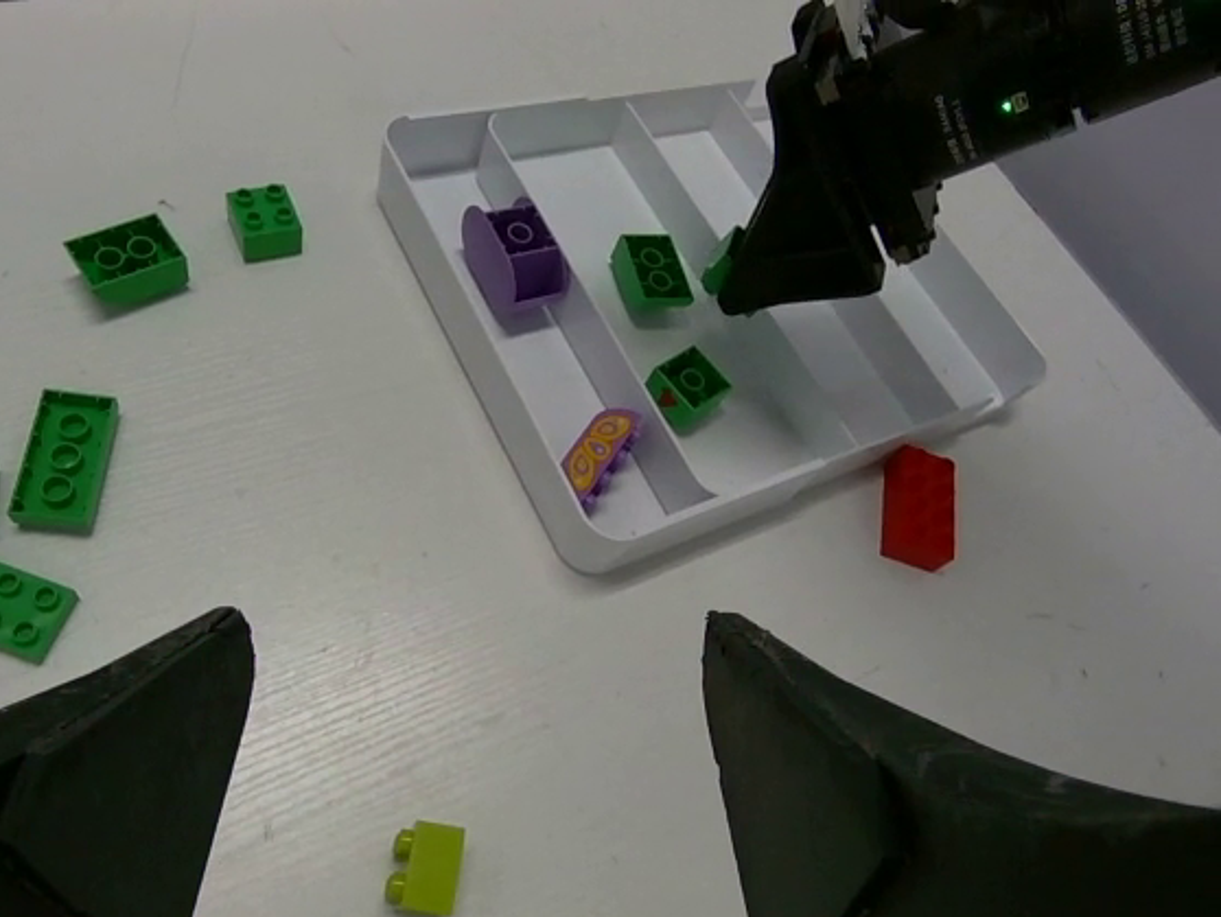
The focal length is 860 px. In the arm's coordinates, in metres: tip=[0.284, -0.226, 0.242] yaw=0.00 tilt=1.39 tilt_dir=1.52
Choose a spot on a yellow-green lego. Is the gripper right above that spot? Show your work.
Yellow-green lego: at (425, 848)
Where the gripper would land: (353, 836)
Gap right in the picture ≈ 0.025 m
Gap up in the picture ≈ -0.008 m
Picture right, in the arm's axes = (cos(yaw), sin(yaw)) = (cos(0.00), sin(0.00)) = (1.000, 0.000)
Picture up, in the arm's axes = (-sin(yaw), cos(yaw)) = (0.000, 1.000)
Move = gap right × picture right + gap up × picture up = 0.025 × (1.000, 0.000) + (-0.008) × (0.000, 1.000) = (0.025, -0.008) m
Goal = tip + move = (0.284, -0.226) + (0.025, -0.008) = (0.309, -0.234) m
Distance to move = √(0.025² + (-0.008)²) = 0.026 m
Lined up (within 0.02 m)? 0.026 ≥ 0.02, so no
